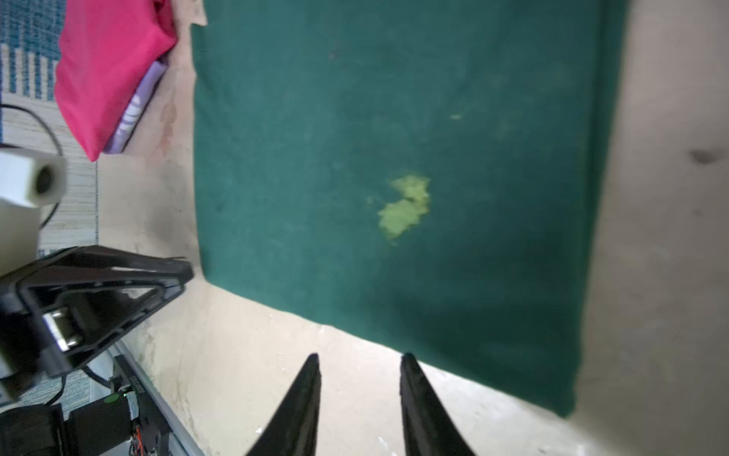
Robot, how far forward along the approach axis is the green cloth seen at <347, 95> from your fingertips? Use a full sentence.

The fingertips would draw level with the green cloth seen at <347, 95> after a forward move of 0.080 metres.

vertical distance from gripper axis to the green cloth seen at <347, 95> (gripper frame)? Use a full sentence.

In end-effector coordinates, the vertical delta from the gripper's pointing axis to the green cloth seen at <347, 95> is 0.084 metres up.

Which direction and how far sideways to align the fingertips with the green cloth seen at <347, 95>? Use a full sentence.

The lateral offset of the green cloth seen at <347, 95> from the gripper fingertips is 0.004 metres left.

